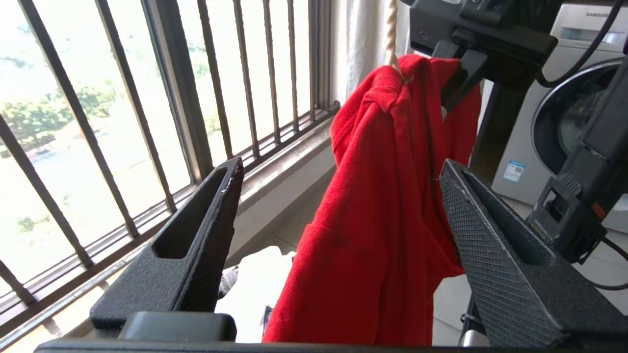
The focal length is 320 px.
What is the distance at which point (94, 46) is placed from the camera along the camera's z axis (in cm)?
71.0

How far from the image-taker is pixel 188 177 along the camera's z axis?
109.4 centimetres

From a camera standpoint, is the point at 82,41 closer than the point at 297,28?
Yes

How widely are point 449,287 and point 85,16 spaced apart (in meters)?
1.308

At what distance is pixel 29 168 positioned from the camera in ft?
2.144

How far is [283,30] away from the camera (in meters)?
1.181

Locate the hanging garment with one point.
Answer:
(382, 205)

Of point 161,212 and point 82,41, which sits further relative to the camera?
point 161,212

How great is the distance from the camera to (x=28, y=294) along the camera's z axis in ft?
2.357

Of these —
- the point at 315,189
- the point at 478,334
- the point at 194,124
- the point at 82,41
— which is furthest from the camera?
the point at 315,189

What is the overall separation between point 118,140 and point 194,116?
0.702ft

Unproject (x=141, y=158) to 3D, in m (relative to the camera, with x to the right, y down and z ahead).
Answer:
(-0.490, -0.062, 0.899)

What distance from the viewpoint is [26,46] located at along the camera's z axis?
62.0cm

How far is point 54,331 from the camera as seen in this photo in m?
0.729

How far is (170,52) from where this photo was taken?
2.731 ft

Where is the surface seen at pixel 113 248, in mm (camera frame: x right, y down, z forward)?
(-549, 185, 863)

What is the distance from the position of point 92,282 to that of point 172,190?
345 mm

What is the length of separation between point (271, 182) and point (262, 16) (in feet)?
1.914

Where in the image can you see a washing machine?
(564,123)
